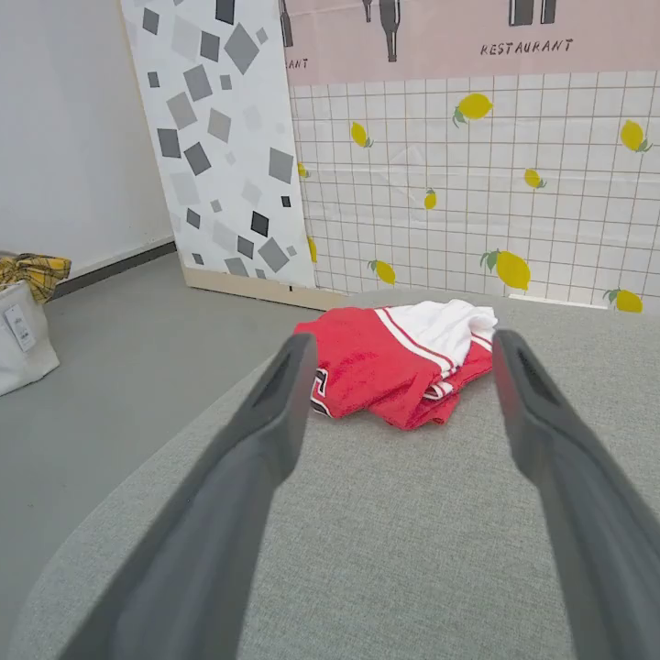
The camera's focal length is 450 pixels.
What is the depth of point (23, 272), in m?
1.151
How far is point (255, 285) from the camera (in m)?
1.476
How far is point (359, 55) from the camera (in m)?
1.003
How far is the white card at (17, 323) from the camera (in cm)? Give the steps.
Physical size: about 11.4 cm
Edges: (10, 308), (29, 348)
Size in pixels = sqrt((29 - 10)^2 + (348 - 308)^2) = 44 px
Depth = focal length * physical size / size in pixels = 450 * 11.4 / 44 = 116.6 cm
